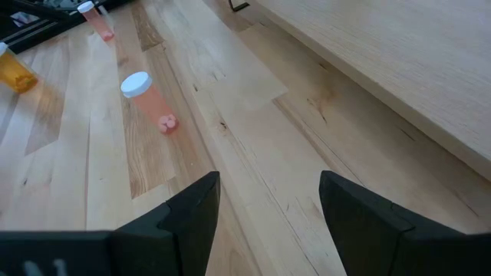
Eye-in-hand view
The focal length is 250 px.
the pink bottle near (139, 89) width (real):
2.4 cm.
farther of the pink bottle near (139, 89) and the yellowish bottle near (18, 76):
The yellowish bottle.
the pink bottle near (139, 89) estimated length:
6.7 cm.
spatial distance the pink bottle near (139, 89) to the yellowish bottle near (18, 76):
35.9 cm.
